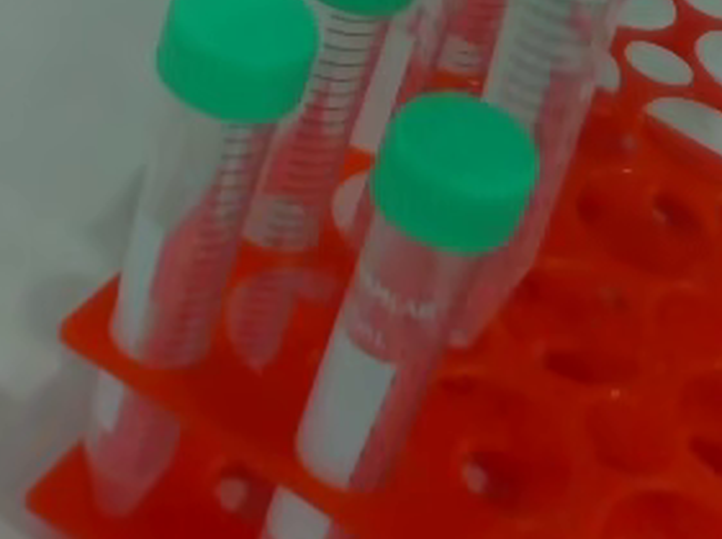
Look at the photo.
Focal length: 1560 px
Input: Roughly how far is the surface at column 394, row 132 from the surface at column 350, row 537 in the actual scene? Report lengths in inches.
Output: 3.1
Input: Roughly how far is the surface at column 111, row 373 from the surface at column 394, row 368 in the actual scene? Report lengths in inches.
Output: 1.9
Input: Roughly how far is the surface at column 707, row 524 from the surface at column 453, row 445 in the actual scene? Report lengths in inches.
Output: 1.7
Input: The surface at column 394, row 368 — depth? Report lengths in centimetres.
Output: 21.8
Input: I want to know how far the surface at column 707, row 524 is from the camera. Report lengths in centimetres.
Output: 25.6
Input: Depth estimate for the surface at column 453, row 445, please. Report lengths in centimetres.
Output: 26.7
